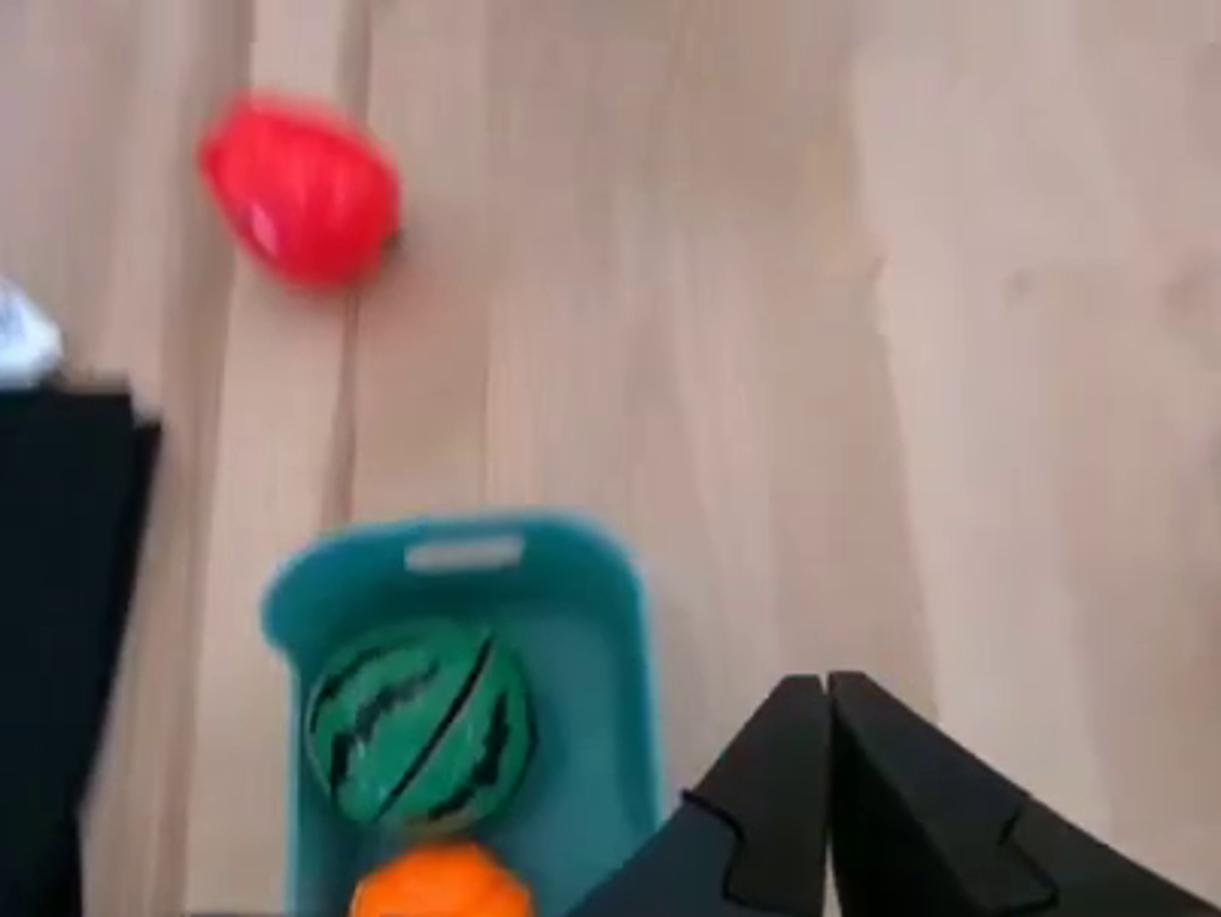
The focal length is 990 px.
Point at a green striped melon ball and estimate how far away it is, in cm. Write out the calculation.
Position in the image: (420, 733)
Edge pixels: (305, 728), (533, 728)
Span in the image = 533 − 305 = 228 px
Physical span ≈ 5.8 cm
Depth = focal length × physical span ÷ span in the image = 990 × 5.8 ÷ 228 = 25.2 cm
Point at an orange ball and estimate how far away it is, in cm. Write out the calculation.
Position in the image: (448, 879)
Edge pixels: (363, 879), (521, 883)
Span in the image = √((521 − 363)² + (883 − 879)²) = 158 px
Physical span ≈ 4.1 cm
Depth = focal length × physical span ÷ span in the image = 990 × 4.1 ÷ 158 = 25.7 cm
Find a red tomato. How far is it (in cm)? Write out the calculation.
Position in the image: (305, 186)
Edge pixels: (246, 245), (357, 134)
Span in the image = √((357 − 246)² + (245 − 134)²) = 157 px
Physical span ≈ 5.1 cm
Depth = focal length × physical span ÷ span in the image = 990 × 5.1 ÷ 157 = 32.2 cm
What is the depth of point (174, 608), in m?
0.313
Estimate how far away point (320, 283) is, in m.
0.336
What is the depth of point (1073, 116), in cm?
37.0
